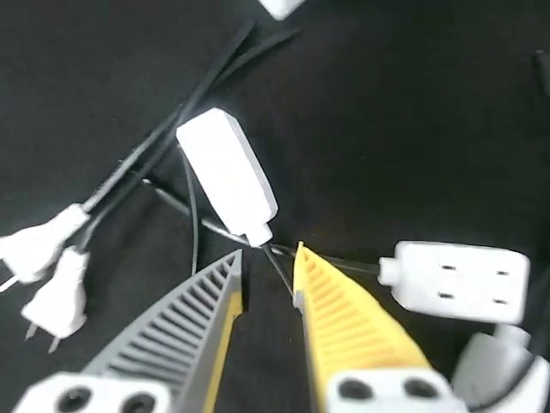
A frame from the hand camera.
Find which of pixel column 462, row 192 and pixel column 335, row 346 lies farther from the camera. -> pixel column 462, row 192
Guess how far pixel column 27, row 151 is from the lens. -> 17.9 centimeters
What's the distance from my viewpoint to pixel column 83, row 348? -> 18.2 centimeters
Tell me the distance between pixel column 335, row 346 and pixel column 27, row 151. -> 16.3 centimeters
